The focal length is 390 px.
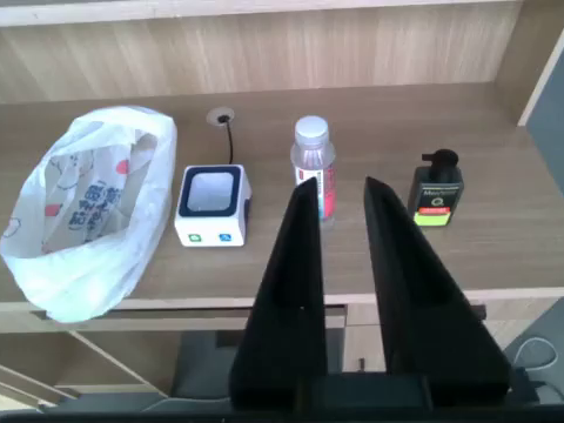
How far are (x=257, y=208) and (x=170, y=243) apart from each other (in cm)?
14.6

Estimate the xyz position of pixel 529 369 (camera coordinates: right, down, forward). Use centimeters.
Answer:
(83.3, 53.3, 122.8)

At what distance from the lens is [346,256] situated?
56.2 cm

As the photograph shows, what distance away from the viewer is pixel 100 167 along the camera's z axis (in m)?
0.690

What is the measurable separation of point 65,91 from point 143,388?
0.801 m

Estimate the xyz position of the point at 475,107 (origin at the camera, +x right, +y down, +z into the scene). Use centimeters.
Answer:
(38.8, -20.9, 74.0)

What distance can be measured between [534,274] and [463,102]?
1.268ft

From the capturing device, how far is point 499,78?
0.759m

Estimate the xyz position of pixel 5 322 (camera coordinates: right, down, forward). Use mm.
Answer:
(-469, 189, 679)

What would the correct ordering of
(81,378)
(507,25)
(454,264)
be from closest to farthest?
(454,264)
(507,25)
(81,378)

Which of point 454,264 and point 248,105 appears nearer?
point 454,264

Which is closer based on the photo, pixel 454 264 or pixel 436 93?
pixel 454 264

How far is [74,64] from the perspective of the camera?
0.787 metres

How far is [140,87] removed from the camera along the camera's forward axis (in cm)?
82.3

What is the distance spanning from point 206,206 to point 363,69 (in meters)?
0.447

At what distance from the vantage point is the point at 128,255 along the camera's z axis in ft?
1.768

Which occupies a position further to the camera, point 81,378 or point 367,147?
point 81,378

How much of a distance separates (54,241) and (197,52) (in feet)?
1.411

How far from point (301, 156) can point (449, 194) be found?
0.212 meters

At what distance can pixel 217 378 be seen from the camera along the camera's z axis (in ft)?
3.869

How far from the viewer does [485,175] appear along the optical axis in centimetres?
63.3

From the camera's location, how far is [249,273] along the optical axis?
1.844ft

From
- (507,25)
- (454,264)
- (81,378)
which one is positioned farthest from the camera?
(81,378)
